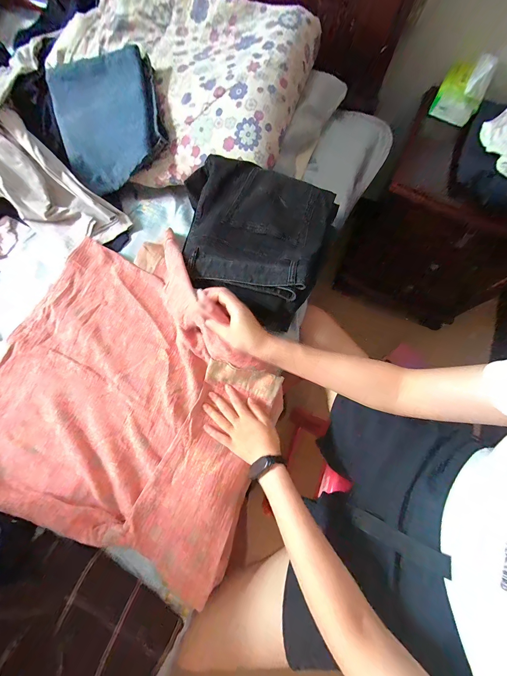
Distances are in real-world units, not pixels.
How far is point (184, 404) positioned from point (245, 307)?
0.721 feet

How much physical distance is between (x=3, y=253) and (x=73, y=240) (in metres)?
0.16

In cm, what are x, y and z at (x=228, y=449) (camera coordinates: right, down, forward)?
(-4.5, 19.9, 46.0)

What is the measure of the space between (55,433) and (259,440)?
0.37m

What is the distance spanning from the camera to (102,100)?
0.52 meters

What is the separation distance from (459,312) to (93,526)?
3.722ft

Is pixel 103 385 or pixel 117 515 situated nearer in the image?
pixel 117 515

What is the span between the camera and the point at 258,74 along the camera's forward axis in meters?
0.49

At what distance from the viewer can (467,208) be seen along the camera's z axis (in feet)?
2.13

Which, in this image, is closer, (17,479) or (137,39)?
(17,479)

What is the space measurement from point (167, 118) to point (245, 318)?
472mm

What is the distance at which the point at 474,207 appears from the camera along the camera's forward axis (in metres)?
0.64

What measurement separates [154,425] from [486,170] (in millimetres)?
920

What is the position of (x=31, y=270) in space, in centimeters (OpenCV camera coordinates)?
(-48.6, -14.9, 56.7)

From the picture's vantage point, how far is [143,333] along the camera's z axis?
522 mm

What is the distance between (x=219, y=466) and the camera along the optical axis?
45.0cm

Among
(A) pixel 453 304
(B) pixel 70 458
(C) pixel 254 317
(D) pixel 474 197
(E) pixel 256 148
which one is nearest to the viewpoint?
(C) pixel 254 317

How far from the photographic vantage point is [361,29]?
0.49 metres

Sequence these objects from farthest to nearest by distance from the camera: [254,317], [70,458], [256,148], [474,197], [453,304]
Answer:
[453,304]
[474,197]
[256,148]
[70,458]
[254,317]

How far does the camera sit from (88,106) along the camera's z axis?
0.53 metres

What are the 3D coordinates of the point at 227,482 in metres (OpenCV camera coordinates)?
(-0.044, 0.246, 0.440)

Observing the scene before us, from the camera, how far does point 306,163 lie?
2.142ft

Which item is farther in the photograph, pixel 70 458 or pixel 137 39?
pixel 137 39
